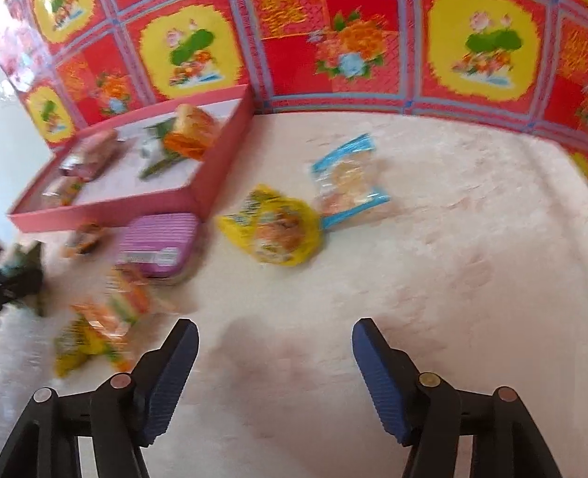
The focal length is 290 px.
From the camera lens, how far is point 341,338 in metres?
0.124

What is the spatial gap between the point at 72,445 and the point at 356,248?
0.155 m

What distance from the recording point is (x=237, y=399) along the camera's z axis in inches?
4.36

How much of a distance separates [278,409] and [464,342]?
8.9cm

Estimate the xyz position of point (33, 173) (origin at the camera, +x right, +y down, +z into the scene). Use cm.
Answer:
(-59.4, -15.9, 44.7)

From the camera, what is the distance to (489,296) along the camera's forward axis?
0.401 feet

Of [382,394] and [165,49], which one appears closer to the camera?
[382,394]

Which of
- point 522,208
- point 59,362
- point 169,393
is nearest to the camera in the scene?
point 169,393

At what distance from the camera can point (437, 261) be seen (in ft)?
0.464

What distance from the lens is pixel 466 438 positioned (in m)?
0.083

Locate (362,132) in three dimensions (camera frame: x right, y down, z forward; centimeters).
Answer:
(6.0, -9.2, 23.2)

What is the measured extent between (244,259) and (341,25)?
0.216m

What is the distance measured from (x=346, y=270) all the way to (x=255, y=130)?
0.583 ft

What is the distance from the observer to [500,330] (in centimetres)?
10.9

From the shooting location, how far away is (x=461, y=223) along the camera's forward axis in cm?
15.4

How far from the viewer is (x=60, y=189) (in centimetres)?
23.4

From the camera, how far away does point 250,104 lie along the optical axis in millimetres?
270

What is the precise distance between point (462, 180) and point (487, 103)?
12.4 cm

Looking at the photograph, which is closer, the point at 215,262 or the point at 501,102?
the point at 215,262

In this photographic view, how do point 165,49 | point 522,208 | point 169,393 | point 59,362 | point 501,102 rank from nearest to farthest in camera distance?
point 169,393 < point 59,362 < point 522,208 < point 501,102 < point 165,49

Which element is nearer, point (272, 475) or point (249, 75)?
point (272, 475)

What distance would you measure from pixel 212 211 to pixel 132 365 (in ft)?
0.371

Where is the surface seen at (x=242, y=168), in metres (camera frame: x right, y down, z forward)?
(-0.040, -0.056, 0.221)
